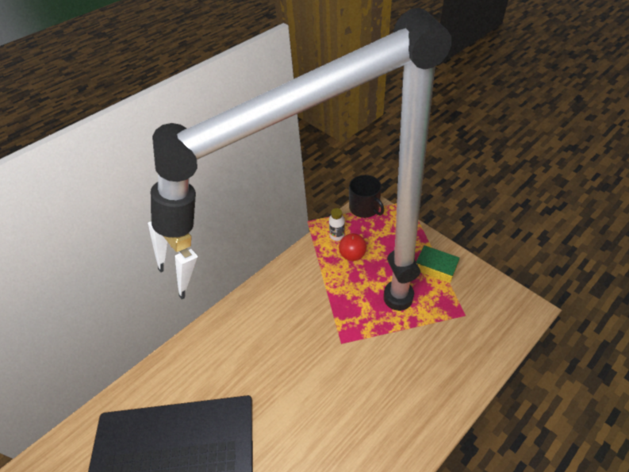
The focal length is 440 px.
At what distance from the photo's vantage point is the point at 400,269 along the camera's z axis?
975mm

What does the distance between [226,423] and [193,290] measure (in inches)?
28.08

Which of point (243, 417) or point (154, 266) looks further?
point (154, 266)

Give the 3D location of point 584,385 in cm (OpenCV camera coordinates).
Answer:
(111.2, 61.2, 181.9)

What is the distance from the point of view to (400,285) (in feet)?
3.390

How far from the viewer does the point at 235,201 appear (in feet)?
4.844

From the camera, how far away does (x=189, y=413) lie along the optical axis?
95.1cm

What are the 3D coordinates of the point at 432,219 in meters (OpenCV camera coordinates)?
(0.652, -0.092, 2.439)

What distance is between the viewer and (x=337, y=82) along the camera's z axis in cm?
58.5

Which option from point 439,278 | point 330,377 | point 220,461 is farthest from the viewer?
point 439,278

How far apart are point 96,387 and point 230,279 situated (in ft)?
1.883

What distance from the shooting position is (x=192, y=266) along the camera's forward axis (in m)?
0.739

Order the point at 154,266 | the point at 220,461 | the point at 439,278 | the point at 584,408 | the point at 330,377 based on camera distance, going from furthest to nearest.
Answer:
1. the point at 584,408
2. the point at 154,266
3. the point at 439,278
4. the point at 330,377
5. the point at 220,461

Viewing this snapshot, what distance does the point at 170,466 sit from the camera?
88.7cm

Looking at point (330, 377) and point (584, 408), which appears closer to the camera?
point (330, 377)

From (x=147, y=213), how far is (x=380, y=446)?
33.43 inches

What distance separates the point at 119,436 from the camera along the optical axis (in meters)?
0.929

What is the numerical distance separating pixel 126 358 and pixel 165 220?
3.429 ft

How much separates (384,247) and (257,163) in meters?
0.518

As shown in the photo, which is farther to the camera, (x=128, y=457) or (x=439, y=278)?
(x=439, y=278)

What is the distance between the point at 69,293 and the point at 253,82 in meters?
0.772

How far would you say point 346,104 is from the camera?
271.3cm

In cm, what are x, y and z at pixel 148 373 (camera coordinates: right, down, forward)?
(-38.5, 31.9, 102.8)
